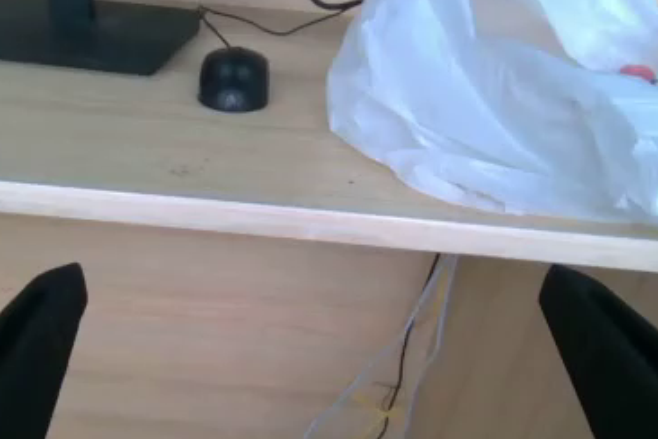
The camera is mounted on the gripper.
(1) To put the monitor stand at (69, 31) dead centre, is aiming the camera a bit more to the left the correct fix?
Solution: yes
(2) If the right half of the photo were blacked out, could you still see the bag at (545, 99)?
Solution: no
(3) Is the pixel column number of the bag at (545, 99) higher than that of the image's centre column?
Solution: yes
